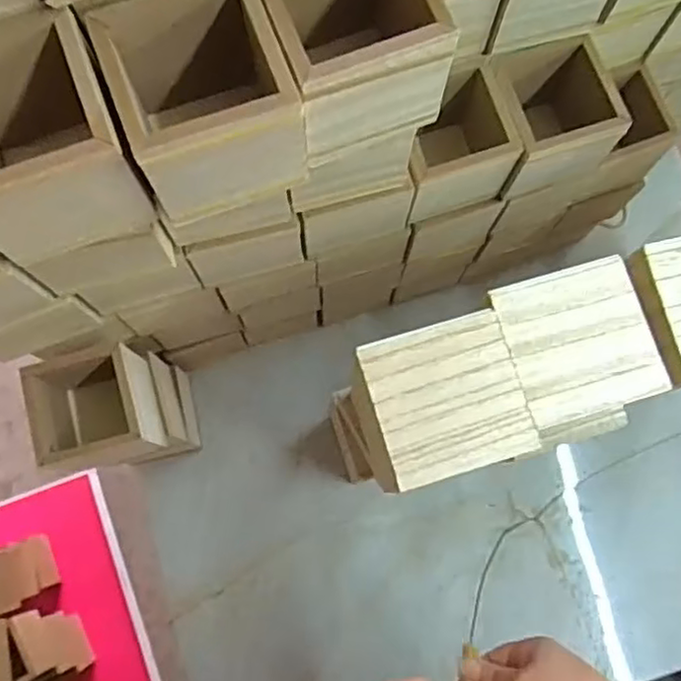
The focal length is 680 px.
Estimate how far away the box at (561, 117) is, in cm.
60.2
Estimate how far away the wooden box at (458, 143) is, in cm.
63.5
